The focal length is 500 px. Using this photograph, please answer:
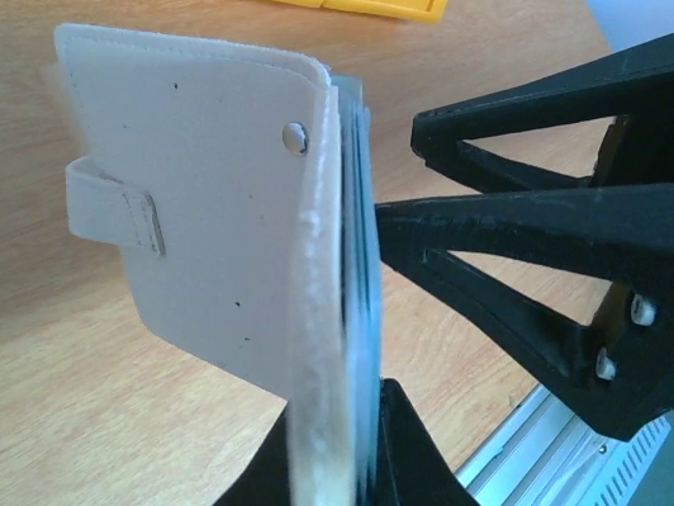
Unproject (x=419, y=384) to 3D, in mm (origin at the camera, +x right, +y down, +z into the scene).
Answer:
(59, 94, 357)

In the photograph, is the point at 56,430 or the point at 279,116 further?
the point at 56,430

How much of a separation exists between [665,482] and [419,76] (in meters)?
0.439

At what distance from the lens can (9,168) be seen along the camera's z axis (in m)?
0.259

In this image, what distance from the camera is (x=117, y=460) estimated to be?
254 millimetres

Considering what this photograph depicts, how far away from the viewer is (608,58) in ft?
0.435

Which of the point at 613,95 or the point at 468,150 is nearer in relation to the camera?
the point at 613,95

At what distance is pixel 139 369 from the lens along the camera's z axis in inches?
10.57

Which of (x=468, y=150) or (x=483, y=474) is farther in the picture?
(x=483, y=474)

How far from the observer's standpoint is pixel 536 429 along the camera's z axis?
1.323 ft

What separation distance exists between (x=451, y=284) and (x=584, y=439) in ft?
1.256

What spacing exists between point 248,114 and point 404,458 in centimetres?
6.7

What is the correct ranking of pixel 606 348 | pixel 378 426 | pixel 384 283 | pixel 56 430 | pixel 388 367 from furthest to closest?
pixel 384 283 → pixel 388 367 → pixel 56 430 → pixel 606 348 → pixel 378 426

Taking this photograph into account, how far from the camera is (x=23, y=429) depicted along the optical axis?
238mm

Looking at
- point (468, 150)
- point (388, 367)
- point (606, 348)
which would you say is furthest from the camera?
point (388, 367)

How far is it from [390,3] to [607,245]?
1.183 feet

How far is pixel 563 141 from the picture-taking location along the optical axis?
526 millimetres

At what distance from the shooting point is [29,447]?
238mm

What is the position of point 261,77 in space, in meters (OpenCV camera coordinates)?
(-0.014, -0.033, 0.092)

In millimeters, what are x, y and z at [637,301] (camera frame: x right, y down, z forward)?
(62, 10, 100)

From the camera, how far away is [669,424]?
0.488 metres

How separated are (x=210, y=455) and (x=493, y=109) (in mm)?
234

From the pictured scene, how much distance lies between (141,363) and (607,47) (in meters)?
0.678
